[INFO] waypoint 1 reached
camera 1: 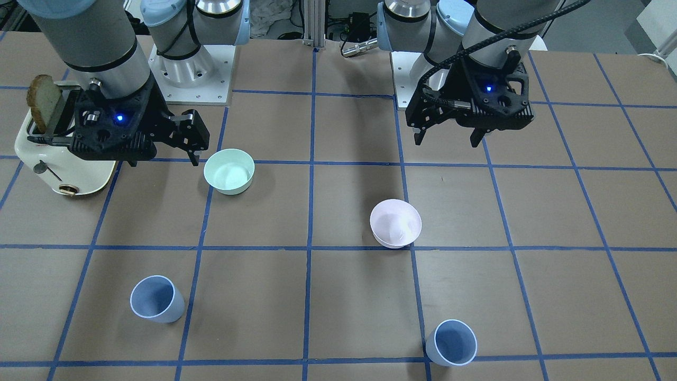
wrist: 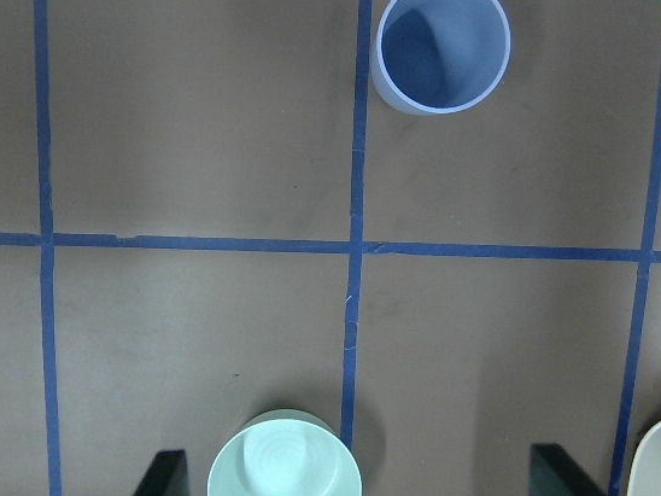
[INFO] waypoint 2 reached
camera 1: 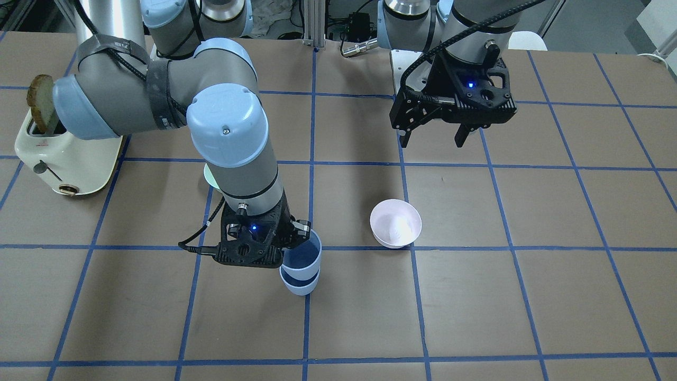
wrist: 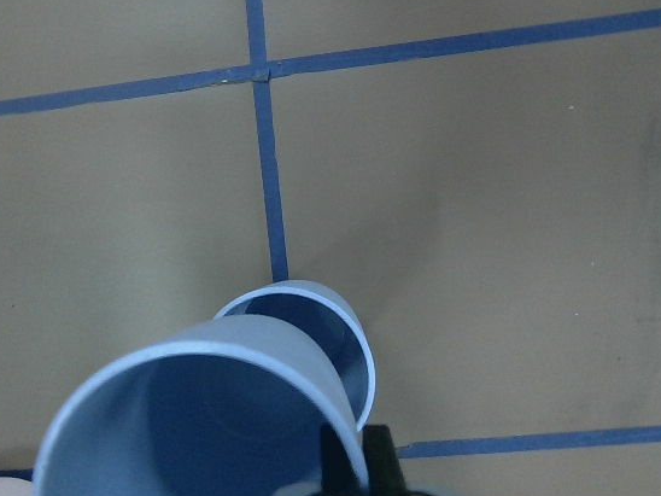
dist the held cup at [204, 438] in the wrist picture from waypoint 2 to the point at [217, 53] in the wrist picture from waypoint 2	22.5 cm
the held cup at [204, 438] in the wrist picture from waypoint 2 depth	21.9 cm
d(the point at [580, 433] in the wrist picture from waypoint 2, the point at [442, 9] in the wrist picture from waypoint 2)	26.2 cm
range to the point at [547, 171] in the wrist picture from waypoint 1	44.8 cm
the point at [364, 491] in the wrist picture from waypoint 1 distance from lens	48.0 cm
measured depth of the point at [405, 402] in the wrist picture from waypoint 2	34.2 cm
